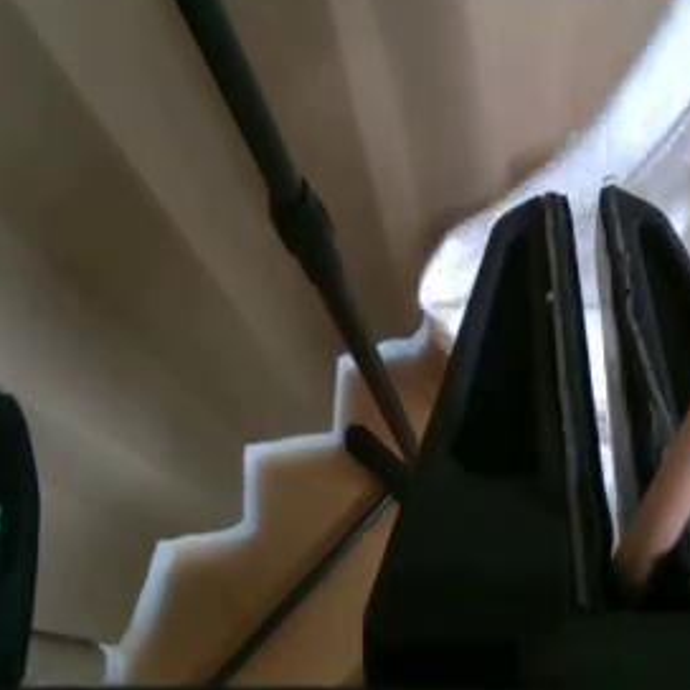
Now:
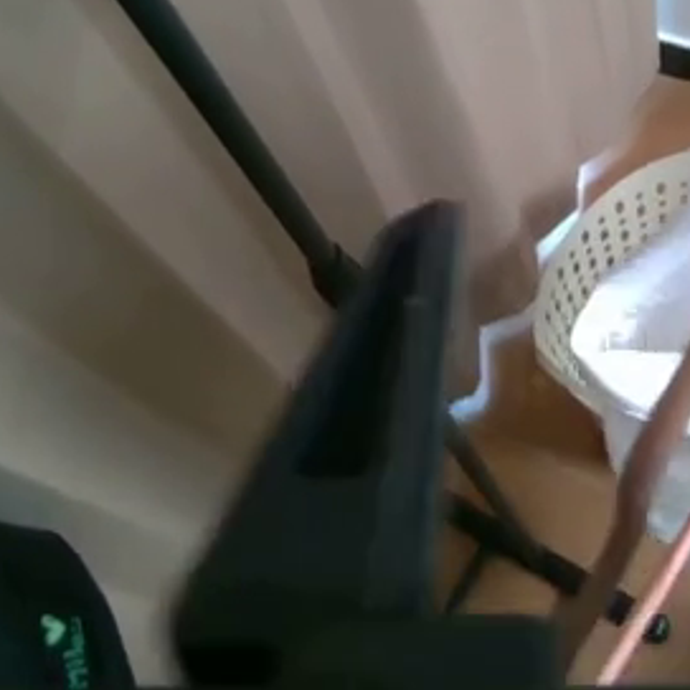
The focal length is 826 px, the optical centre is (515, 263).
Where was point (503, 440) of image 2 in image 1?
[433, 395]
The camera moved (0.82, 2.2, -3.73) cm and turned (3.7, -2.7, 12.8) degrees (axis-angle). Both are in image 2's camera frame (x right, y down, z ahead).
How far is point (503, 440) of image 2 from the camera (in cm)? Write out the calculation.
In image 1: (433, 395)
Lens distortion: small
Corrected for the turn = (433, 395) rotated by (-3.7, 2.7, -12.8) degrees = (509, 460)
Parallax in y = 460 - 440 = 20 px
Pixels from centre = 460 - 263 = 197 px
Depth = (focal length * move down - pixels from centre * move ahead) / parallax = (826 * 2.2 - 197 * (-3.73)) / 20 = (1817.2 - (-734.81)) / 20 = 2552.01 / 20 = 127.6 cm
